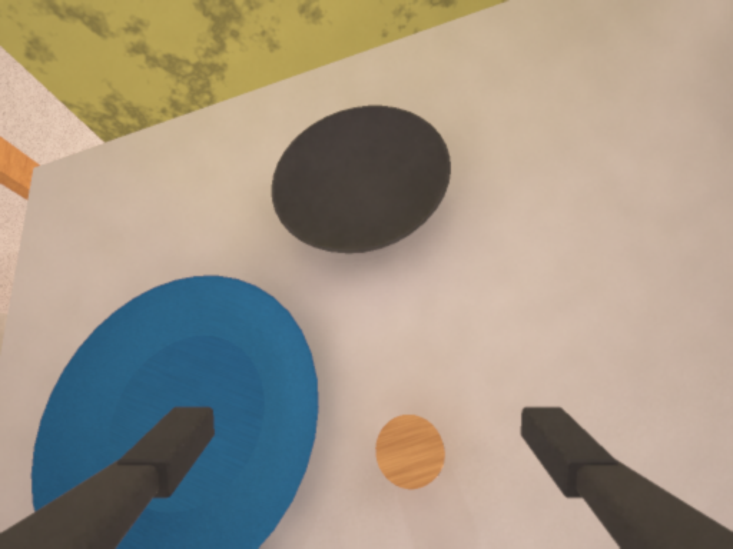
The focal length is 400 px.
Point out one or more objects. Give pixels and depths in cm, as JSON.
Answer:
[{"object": "cylinder", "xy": [410, 452], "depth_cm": 22.9}, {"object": "bowl", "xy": [361, 179], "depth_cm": 37.5}, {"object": "plate", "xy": [189, 365], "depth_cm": 32.6}]

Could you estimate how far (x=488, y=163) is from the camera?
36.1 cm

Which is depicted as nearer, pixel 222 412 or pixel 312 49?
pixel 222 412

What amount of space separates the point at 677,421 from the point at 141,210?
1.598 feet

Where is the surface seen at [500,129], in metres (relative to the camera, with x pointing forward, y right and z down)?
(0.375, 0.125, -0.136)

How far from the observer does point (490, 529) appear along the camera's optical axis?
246mm

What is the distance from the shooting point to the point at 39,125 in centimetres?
209.8

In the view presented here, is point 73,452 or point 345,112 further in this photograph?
point 345,112

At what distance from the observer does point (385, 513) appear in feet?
0.85

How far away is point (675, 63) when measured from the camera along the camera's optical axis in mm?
370

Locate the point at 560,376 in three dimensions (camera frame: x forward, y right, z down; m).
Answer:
(0.275, 0.133, 0.070)

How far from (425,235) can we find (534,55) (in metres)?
0.23

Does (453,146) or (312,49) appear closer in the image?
(453,146)

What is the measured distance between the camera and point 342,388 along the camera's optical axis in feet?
0.98

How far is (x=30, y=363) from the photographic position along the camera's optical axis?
361 mm

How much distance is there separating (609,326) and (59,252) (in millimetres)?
509

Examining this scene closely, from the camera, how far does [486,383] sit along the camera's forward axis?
282mm

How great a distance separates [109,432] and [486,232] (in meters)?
0.34
